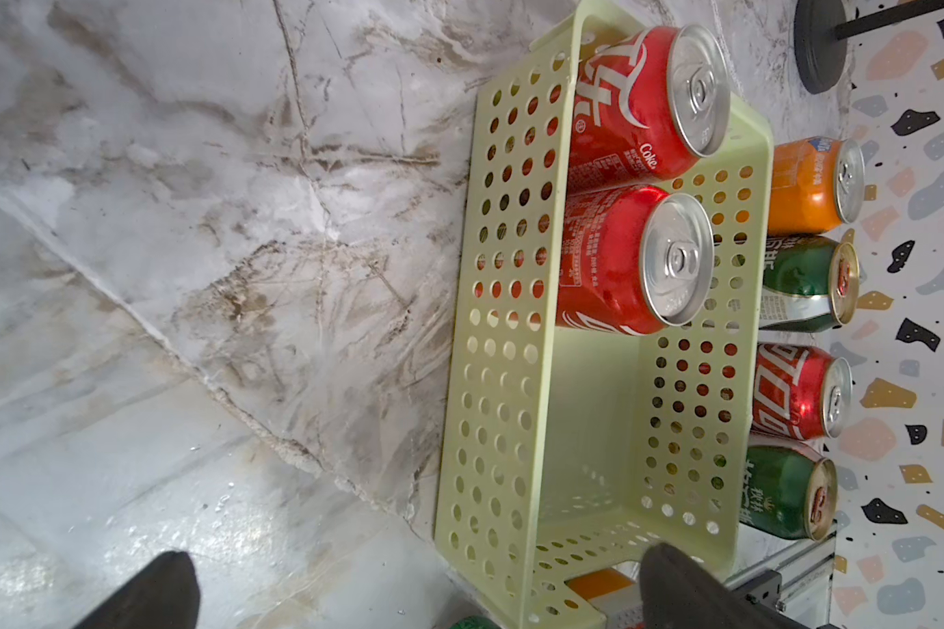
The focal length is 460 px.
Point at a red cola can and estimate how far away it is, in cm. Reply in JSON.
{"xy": [650, 120], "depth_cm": 20.3}
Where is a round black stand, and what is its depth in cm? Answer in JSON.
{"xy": [819, 12], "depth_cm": 51.9}
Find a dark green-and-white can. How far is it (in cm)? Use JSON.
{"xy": [810, 266], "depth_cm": 31.9}
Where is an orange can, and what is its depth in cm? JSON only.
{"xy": [819, 169], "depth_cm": 31.2}
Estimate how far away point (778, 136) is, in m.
0.514
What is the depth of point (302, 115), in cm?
22.8
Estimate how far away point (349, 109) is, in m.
0.241
